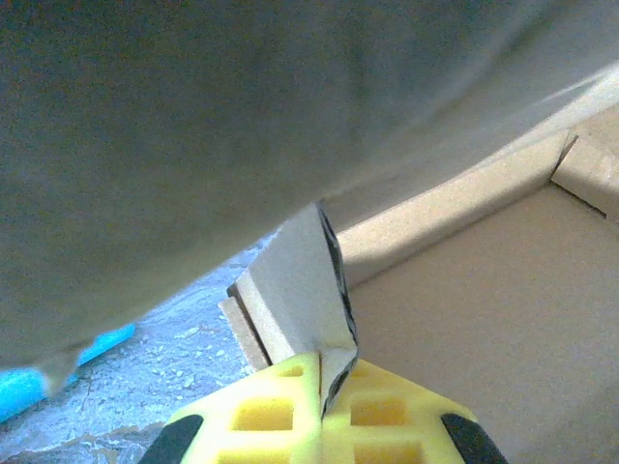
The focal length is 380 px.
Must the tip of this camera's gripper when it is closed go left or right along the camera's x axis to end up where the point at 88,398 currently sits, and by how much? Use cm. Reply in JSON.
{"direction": "left", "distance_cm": 12.4}

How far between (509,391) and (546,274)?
0.10 meters

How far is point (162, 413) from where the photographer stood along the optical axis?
0.20 metres

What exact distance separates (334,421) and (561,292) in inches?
10.10

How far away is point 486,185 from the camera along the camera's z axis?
0.26 m

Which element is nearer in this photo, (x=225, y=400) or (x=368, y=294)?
(x=225, y=400)

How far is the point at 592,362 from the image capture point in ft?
0.75

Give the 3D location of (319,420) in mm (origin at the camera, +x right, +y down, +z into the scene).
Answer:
(1, 30, 61)

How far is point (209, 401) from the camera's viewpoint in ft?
0.22

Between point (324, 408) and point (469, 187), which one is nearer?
point (324, 408)

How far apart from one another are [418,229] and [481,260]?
5.8cm

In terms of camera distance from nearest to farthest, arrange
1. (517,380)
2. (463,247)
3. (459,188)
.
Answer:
(517,380)
(459,188)
(463,247)

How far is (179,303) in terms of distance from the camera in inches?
9.48

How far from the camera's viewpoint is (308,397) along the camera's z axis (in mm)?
68

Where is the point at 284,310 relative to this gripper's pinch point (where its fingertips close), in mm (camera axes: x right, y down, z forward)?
(-10, -13, 13)

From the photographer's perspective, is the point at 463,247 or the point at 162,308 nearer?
the point at 162,308

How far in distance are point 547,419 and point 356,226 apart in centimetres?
15.0

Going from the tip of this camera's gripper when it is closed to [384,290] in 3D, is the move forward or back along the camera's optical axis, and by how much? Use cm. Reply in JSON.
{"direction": "forward", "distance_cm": 16.0}

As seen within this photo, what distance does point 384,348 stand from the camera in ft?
0.75

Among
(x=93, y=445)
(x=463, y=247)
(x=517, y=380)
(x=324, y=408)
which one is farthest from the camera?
(x=463, y=247)

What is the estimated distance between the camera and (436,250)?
272 mm

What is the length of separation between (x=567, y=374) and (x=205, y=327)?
0.718 ft

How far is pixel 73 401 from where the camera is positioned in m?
0.20

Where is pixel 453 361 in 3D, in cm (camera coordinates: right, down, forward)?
(8.3, 7.7, 22.5)

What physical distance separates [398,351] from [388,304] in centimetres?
3.2

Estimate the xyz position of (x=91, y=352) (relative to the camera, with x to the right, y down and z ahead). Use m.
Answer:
(-0.117, 0.063, 0.198)

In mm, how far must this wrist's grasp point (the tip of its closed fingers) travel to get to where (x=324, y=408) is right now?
29
